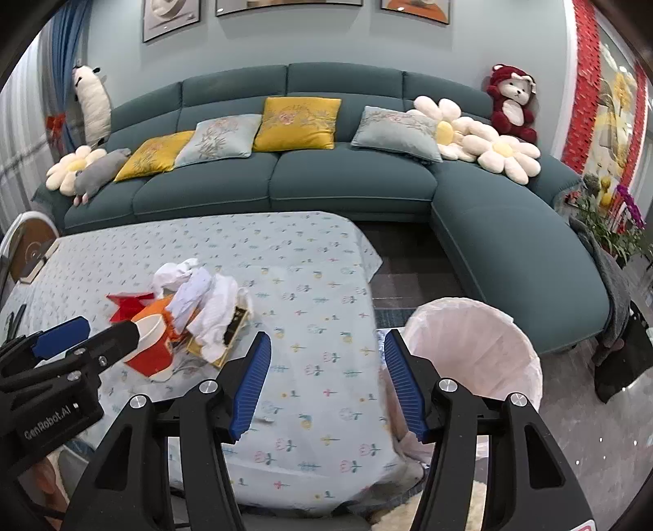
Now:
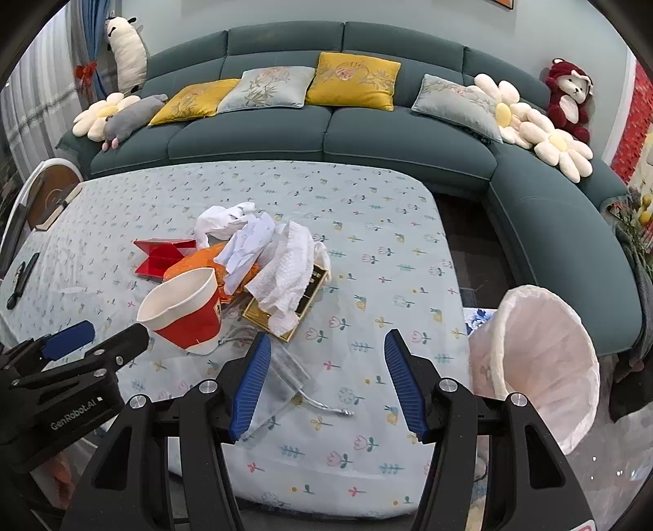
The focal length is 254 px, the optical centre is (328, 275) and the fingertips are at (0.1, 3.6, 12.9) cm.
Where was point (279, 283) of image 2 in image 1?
[204, 322]
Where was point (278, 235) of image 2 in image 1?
[212, 284]
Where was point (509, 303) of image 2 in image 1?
[416, 318]
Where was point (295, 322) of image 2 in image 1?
[224, 351]
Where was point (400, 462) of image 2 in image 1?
[317, 461]
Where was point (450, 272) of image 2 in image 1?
[363, 298]
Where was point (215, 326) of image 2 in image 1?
[168, 359]
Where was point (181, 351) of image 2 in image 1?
[146, 380]
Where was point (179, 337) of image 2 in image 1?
[143, 367]
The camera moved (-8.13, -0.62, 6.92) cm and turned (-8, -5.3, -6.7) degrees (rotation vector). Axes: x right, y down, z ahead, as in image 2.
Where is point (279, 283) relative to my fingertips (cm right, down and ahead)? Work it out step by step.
Match in image 1: (204, 322)
Lens distortion: too large to triangulate
Estimated depth ≈ 22.1 cm
Right of the camera = (x - centre x) × depth / focal length = (279 - 328) × 22.1 / 254 = -4.3 cm
Down from the camera = (y - centre y) × depth / focal length = (283 - 275) × 22.1 / 254 = 0.7 cm
Offset = (right, down, depth) - fingertips = (-4.3, 0.7, 22.1) - (0.1, 3.6, 12.9) = (-4.4, -2.9, 9.2) cm
Between the fingers? no
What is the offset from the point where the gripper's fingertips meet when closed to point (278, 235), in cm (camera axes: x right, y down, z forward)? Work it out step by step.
Match in image 1: (212, 284)
Lens distortion: too large to triangulate
Estimated depth ≈ 32.1 cm
Right of the camera = (x - centre x) × depth / focal length = (278 - 328) × 32.1 / 254 = -6.3 cm
Down from the camera = (y - centre y) × depth / focal length = (235 - 275) × 32.1 / 254 = -5.1 cm
Offset = (right, down, depth) - fingertips = (-6.3, -5.1, 32.1) - (0.1, 3.6, 12.9) = (-6.4, -8.7, 19.2) cm
Between the fingers? no
